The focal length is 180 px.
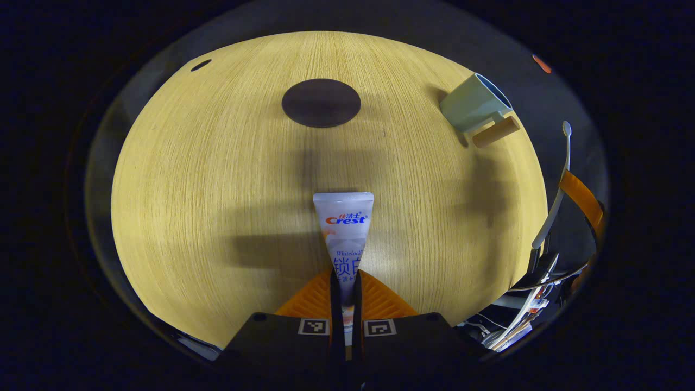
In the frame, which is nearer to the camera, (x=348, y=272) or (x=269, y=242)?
(x=348, y=272)

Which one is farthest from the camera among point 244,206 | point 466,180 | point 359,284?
point 466,180

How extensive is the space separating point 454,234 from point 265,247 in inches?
10.78

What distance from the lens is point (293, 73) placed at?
23.2cm

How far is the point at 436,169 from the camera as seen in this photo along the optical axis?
0.249 m

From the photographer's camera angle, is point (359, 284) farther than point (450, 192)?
No

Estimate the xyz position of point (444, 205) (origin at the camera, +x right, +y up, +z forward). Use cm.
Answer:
(15.1, -1.2, 24.0)

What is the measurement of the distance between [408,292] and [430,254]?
70mm

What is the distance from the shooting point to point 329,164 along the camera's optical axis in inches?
8.56

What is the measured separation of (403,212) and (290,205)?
146 millimetres

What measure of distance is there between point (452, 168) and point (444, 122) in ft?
0.388

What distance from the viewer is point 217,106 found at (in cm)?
19.5

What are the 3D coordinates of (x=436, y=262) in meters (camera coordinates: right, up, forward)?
(0.134, -0.108, 0.221)

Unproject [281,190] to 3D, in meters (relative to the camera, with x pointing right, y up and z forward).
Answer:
(-0.080, 0.012, 0.200)

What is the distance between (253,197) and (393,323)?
201mm

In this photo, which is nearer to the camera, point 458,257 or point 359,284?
point 359,284

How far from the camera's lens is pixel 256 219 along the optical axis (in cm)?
18.9

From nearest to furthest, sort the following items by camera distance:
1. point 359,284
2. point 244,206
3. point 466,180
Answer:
point 359,284 → point 244,206 → point 466,180

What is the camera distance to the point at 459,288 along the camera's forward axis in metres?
0.223

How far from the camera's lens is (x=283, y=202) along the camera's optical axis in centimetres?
19.9

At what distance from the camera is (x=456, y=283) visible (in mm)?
223

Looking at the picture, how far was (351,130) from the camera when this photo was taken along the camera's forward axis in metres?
0.232

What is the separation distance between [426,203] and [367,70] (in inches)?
12.70
